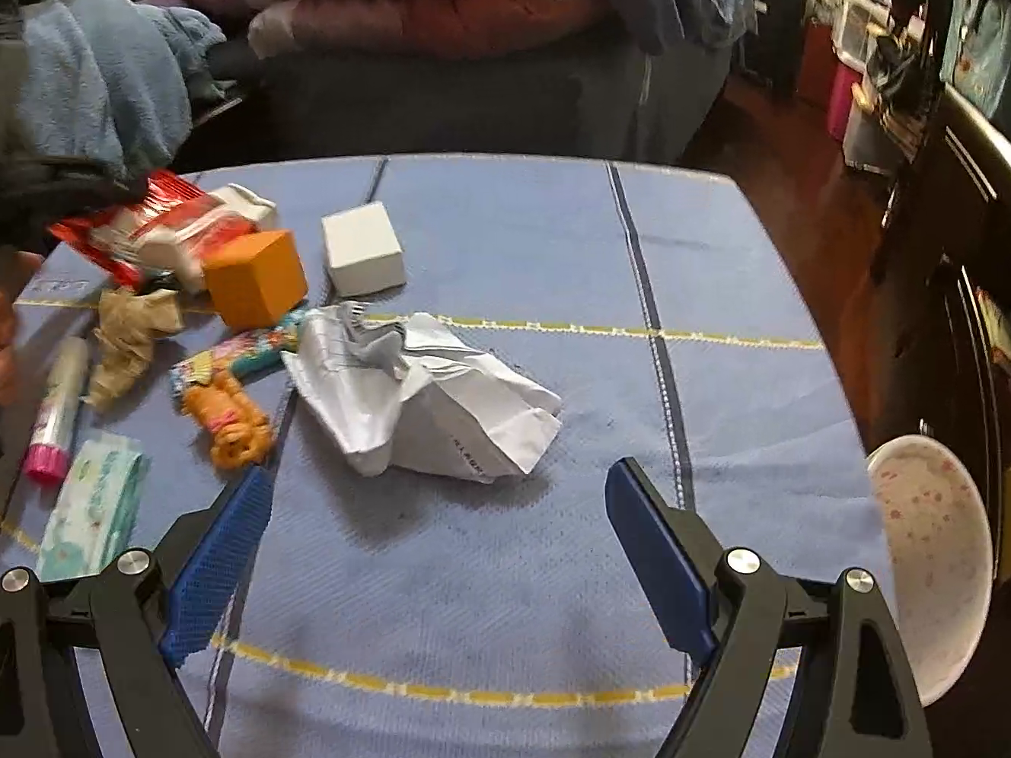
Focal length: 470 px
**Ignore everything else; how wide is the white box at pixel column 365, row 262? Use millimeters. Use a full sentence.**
Side to side, the width of the white box at pixel column 365, row 262 is about 37 millimeters.

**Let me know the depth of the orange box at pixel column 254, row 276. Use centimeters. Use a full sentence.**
The z-distance from the camera to the orange box at pixel column 254, row 276 is 20.0 centimeters.

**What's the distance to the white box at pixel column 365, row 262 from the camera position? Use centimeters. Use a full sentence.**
From the viewpoint of this photo, the white box at pixel column 365, row 262 is 22.5 centimeters away.

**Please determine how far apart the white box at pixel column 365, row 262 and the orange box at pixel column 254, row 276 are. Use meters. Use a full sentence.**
The 3D distance between the white box at pixel column 365, row 262 and the orange box at pixel column 254, row 276 comes to 0.054 meters.

